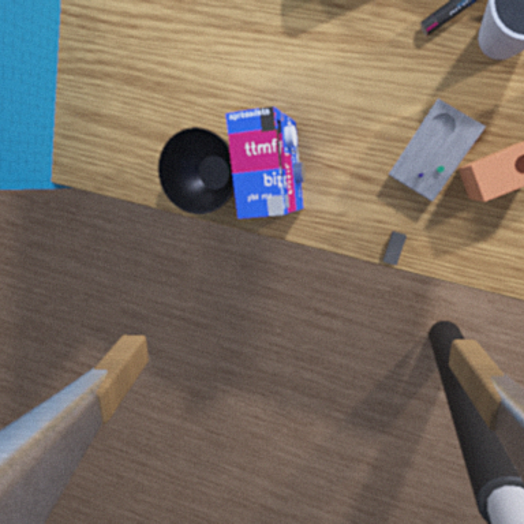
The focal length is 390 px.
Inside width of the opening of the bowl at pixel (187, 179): 4.2 inches
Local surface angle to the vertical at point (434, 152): 90°
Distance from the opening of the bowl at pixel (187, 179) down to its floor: 2.1 inches
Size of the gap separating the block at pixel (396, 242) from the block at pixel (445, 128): 2.0 inches
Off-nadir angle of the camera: 21°
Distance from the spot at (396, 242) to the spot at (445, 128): 5.7 inches
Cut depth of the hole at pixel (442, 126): 0.2 inches
